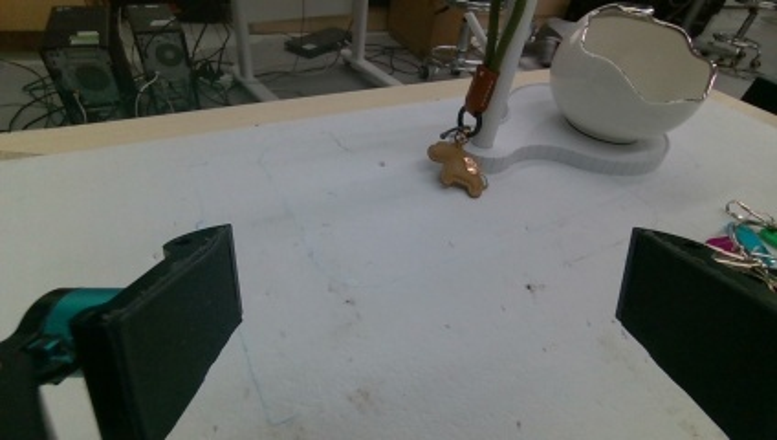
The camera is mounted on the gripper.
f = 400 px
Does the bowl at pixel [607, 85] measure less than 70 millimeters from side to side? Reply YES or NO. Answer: NO
